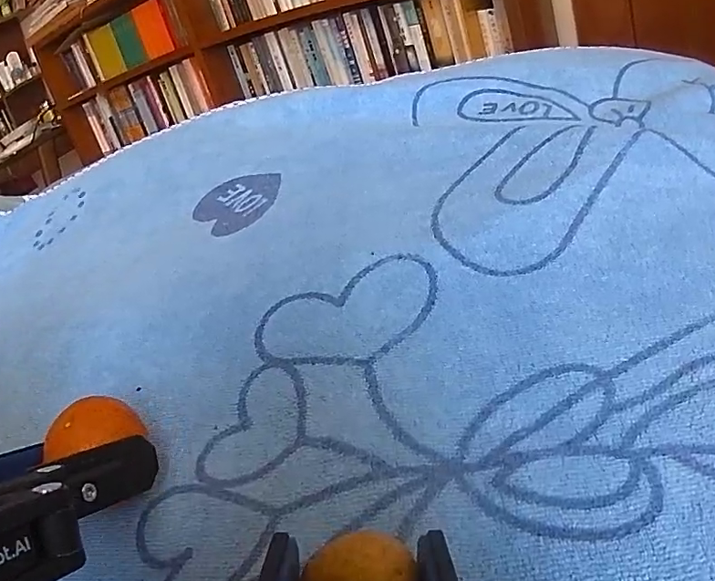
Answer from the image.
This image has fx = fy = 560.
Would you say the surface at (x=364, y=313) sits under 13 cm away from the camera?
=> No.
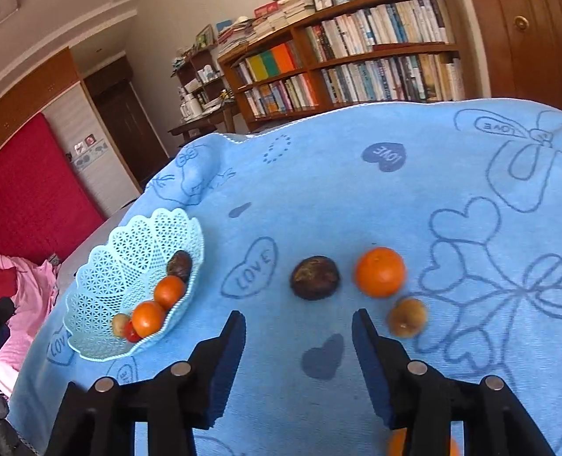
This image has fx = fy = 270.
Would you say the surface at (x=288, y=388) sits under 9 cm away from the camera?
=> No.
